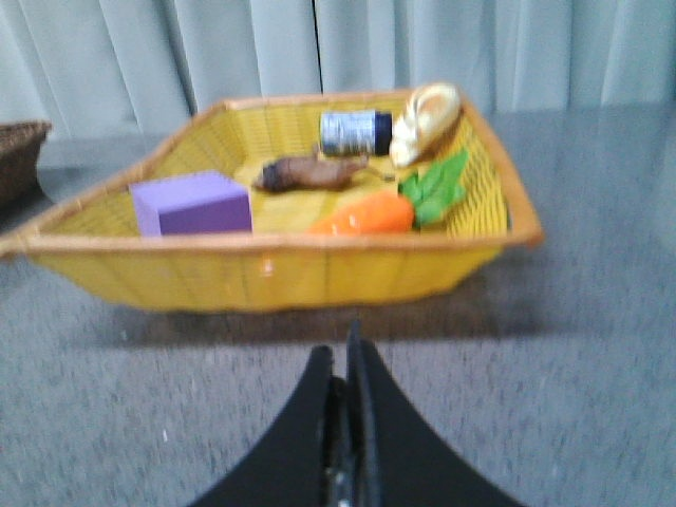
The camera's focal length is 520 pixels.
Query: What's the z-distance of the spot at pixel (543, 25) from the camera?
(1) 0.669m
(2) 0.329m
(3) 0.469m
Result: 1
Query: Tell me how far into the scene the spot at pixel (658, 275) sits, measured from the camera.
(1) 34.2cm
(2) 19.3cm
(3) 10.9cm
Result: 1
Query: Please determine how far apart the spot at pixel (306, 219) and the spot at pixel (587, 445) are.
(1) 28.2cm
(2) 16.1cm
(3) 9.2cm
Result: 1
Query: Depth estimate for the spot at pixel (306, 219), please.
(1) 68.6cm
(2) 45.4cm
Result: 2
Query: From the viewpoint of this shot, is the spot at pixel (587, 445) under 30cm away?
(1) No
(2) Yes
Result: 2
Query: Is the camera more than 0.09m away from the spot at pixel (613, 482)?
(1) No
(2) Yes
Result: 2
